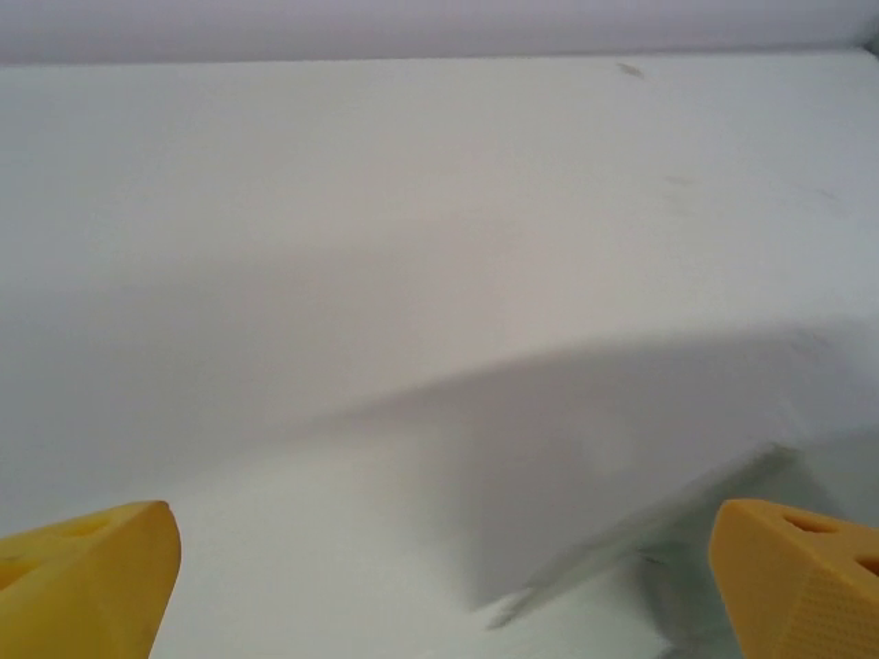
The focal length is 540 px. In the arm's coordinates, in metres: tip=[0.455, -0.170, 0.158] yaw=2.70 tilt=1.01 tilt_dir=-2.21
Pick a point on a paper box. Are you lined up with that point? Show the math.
Paper box: pixel (658, 533)
Spot straight below the gripper: (336, 590)
Gap right in the picture ≈ 0.153 m
Gap up in the picture ≈ 0.029 m
Picture right, in the arm's axes = (cos(yaw), sin(yaw)) = (cos(2.70), sin(2.70)) = (-0.904, 0.427)
Picture up, in the arm's axes = (-sin(yaw), cos(yaw)) = (-0.427, -0.904)
Move = gap right · picture right + gap up · picture up = 0.153 · (-0.904, 0.427) + 0.029 · (-0.427, -0.904) = (-0.151, 0.039) m
Goal = tip + move = (0.455, -0.170) + (-0.151, 0.039) = (0.304, -0.131) m
Length of the move = √((-0.151)² + 0.039²) = 0.156 m
Lined up (within 0.02 m)? 0.156 ≥ 0.02, so no
